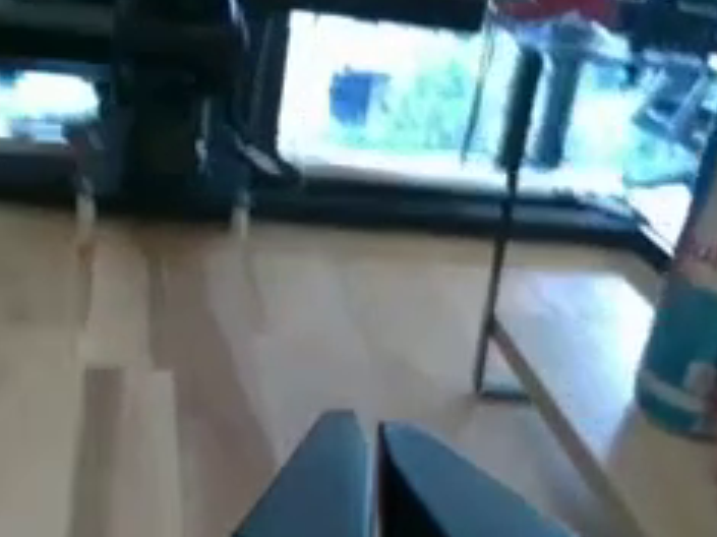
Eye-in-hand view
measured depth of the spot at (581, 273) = 28.6 inches
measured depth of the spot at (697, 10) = 95.0 inches
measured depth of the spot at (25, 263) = 23.1 inches
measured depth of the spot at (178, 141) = 26.8 inches
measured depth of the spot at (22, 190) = 26.6 inches
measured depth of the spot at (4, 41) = 40.0 inches
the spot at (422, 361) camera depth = 21.9 inches
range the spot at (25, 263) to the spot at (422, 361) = 9.6 inches
